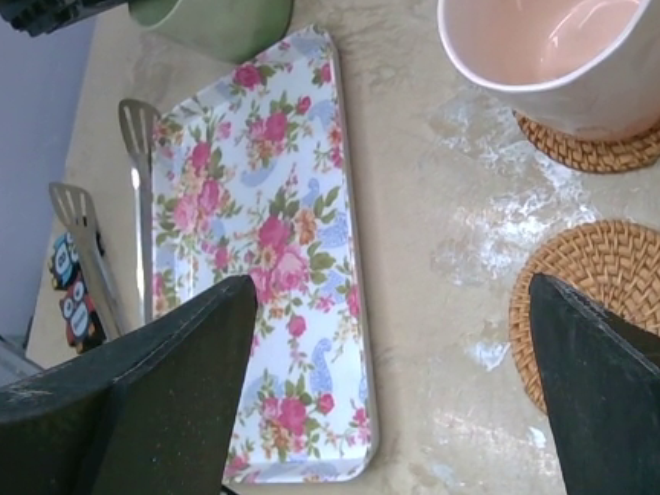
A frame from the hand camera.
**gripper has to go left to reach the green cup?
[A] No [B] Yes**
B

**Align with the wicker coaster at x=634, y=153: left or right?
[A] right [B] left**
A

**Figure out the distance from the fingertips to the woven rattan coaster at x=617, y=262.
[A] 39.8 centimeters [B] 25.6 centimeters [C] 61.9 centimeters [D] 16.5 centimeters**
D

**what's the forward distance to the green cup from the fingertips along the tool axis
[A] 15.3 centimeters [B] 29.1 centimeters [C] 55.4 centimeters [D] 105.4 centimeters**
B

